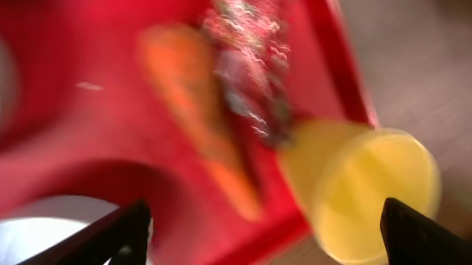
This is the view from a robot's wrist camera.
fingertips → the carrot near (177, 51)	9.6 cm
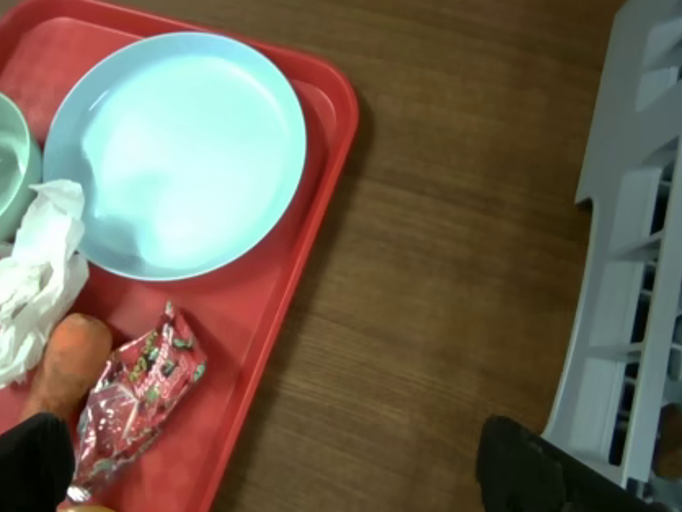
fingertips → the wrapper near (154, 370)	24.5 cm
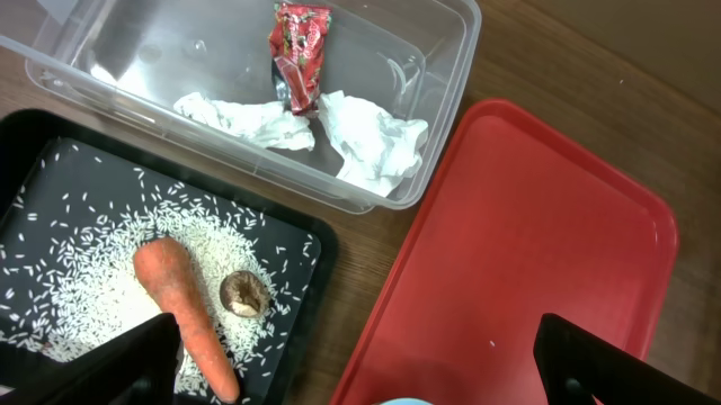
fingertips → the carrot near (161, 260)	23.7 cm
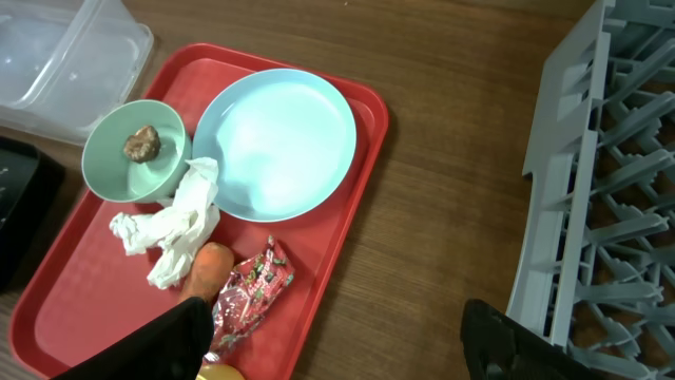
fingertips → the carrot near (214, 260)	26.0 cm
